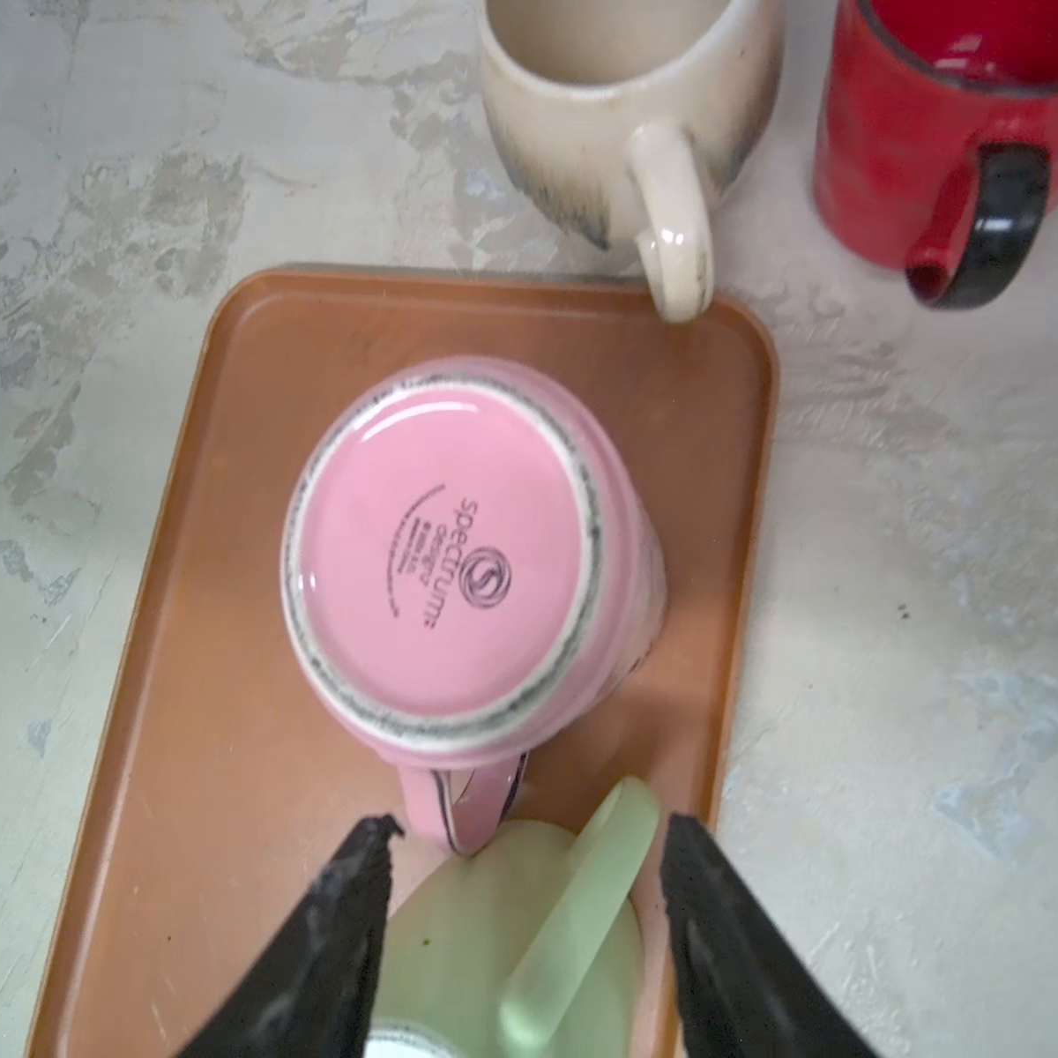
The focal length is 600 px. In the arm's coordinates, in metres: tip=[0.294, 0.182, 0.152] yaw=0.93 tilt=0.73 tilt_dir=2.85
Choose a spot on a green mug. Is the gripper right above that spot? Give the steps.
Green mug: pixel (511, 967)
Spot straight below the gripper: (629, 744)
Offset right in the image ≈ -0.019 m
Offset up in the image ≈ -0.038 m
Image right, in the arm's axes = (cos(yaw), sin(yaw)) = (cos(0.93), sin(0.93)) = (0.598, 0.802)
Image up, in the arm's axes = (-sin(yaw), cos(yaw)) = (-0.802, 0.598)
Move = offset right · image right + offset up · image up = -0.019 · (0.598, 0.802) + (-0.038) · (-0.802, 0.598) = (0.019, -0.038) m
New position = tip + move = (0.294, 0.182) + (0.019, -0.038) = (0.313, 0.144) m
Length of the move = √(0.019² + (-0.038)²) = 0.042 m
Lined up (within 0.02 m)? 0.042 ≥ 0.02, so no
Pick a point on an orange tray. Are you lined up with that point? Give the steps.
Orange tray: pixel (234, 784)
Spot straight below the gripper: (629, 744)
Offset right in the image ≈ -0.175 m
Offset up in the image ≈ -0.021 m
Image right, in the arm's axes = (cos(yaw), sin(yaw)) = (cos(0.93), sin(0.93)) = (0.598, 0.802)
Image up, in the arm's axes = (-sin(yaw), cos(yaw)) = (-0.802, 0.598)
Move = offset right · image right + offset up · image up = -0.175 · (0.598, 0.802) + (-0.021) · (-0.802, 0.598) = (-0.088, -0.153) m
New position = tip + move = (0.294, 0.182) + (-0.088, -0.153) = (0.206, 0.029) m
Length of the move = √((-0.088)² + (-0.153)²) = 0.177 m
Lined up (within 0.02 m)? 0.177 ≥ 0.02, so no
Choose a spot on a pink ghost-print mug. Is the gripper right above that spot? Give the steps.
Pink ghost-print mug: pixel (470, 563)
Spot straight below the gripper: (629, 744)
Offset right in the image ≈ -0.017 m
Offset up in the image ≈ 0.048 m
Image right, in the arm's axes = (cos(yaw), sin(yaw)) = (cos(0.93), sin(0.93)) = (0.598, 0.802)
Image up, in the arm's axes = (-sin(yaw), cos(yaw)) = (-0.802, 0.598)
Move = offset right · image right + offset up · image up = -0.017 · (0.598, 0.802) + 0.048 · (-0.802, 0.598) = (-0.049, 0.015) m
New position = tip + move = (0.294, 0.182) + (-0.049, 0.015) = (0.245, 0.197) m
Length of the move = √((-0.049)² + 0.015²) = 0.051 m
Lined up (within 0.02 m)? 0.051 ≥ 0.02, so no
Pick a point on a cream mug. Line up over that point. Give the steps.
Cream mug: pixel (629, 90)
Spot straight below the gripper: (629, 744)
Offset right in the image ≈ 0.019 m
Offset up in the image ≈ 0.174 m
Image right, in the arm's axes = (cos(yaw), sin(yaw)) = (cos(0.93), sin(0.93)) = (0.598, 0.802)
Image up, in the arm's axes = (-sin(yaw), cos(yaw)) = (-0.802, 0.598)
Move = offset right · image right + offset up · image up = 0.019 · (0.598, 0.802) + 0.174 · (-0.802, 0.598) = (-0.128, 0.119) m
New position = tip + move = (0.294, 0.182) + (-0.128, 0.119) = (0.166, 0.301) m
Length of the move = √((-0.128)² + 0.119²) = 0.175 m
Lined up to begin with (within 0.02 m)? 0.175 ≥ 0.02, so no
